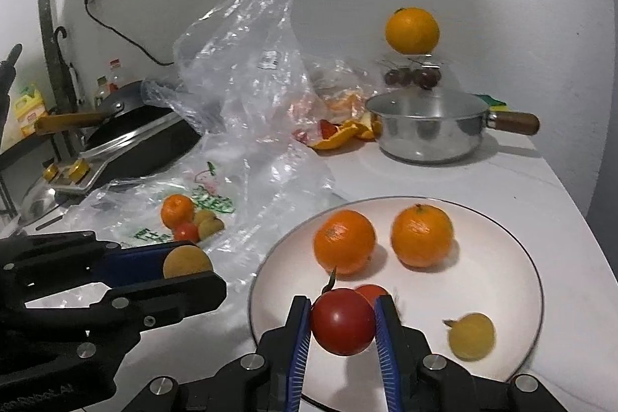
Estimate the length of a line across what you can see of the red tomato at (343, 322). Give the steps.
Real size ≈ 2.6 cm
Endpoints: (343, 288), (343, 355)
Size in pixels = 355 − 288 = 67 px
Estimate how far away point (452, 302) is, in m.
0.182
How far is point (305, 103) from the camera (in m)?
0.406
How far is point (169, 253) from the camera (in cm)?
13.5
